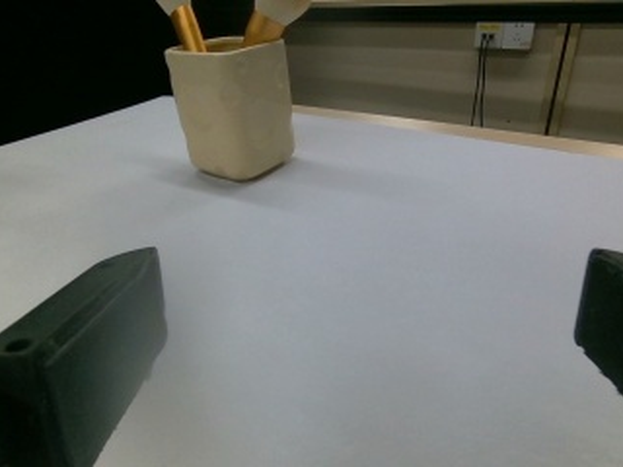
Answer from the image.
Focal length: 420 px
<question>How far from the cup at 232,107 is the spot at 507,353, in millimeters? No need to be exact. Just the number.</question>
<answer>261</answer>
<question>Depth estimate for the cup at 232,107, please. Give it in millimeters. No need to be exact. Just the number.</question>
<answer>336</answer>
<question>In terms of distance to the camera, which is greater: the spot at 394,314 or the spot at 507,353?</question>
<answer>spot at 394,314</answer>
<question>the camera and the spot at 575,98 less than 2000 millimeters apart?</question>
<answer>yes</answer>
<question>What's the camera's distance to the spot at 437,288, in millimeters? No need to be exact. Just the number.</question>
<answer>233</answer>
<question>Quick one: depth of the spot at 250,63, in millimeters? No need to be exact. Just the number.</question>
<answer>331</answer>
